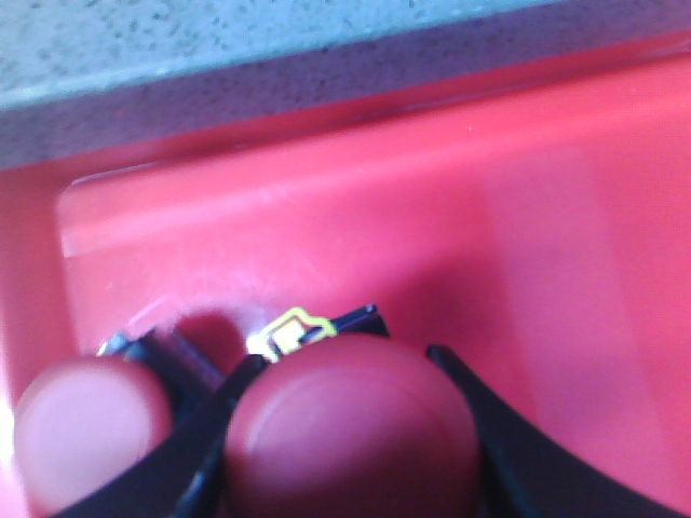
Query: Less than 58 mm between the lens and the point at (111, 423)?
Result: No.
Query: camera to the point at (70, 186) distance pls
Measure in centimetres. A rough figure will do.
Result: 20 cm.
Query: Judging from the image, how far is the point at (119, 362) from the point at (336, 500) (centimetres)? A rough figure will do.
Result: 8 cm.
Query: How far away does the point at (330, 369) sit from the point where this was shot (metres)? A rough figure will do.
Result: 0.08 m.
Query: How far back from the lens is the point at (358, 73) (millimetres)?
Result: 172 mm.
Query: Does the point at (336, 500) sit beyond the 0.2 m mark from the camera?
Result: No.
